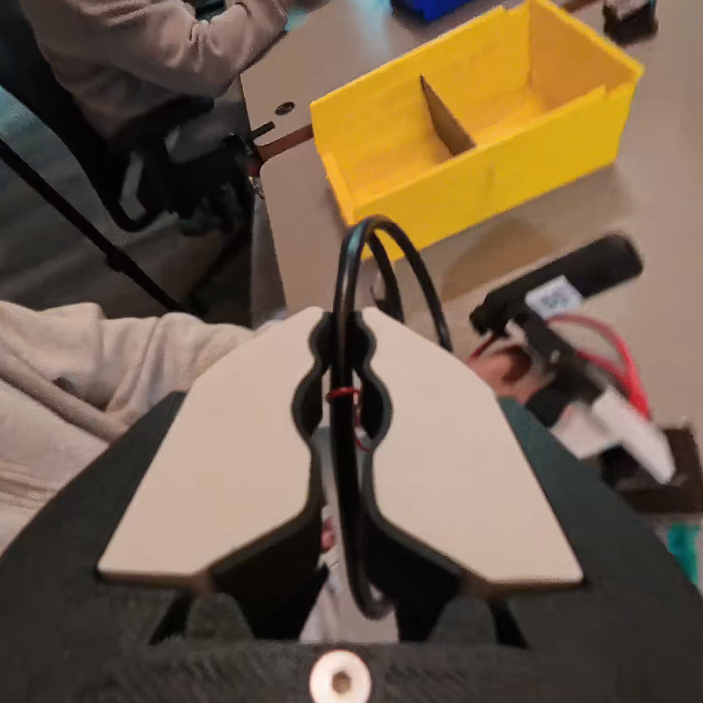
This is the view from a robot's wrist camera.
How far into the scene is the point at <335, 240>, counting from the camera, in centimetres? It's about 60.2 cm away.
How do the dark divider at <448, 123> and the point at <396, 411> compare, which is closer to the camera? The point at <396, 411>, it seems.
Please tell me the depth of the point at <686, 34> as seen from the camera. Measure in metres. The point at <686, 34> sits about 0.583 m away.
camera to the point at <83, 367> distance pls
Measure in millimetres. Close to 433 mm.
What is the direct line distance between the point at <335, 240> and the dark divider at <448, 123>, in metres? Around 0.184 m.
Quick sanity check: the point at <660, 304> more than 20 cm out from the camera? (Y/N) Y
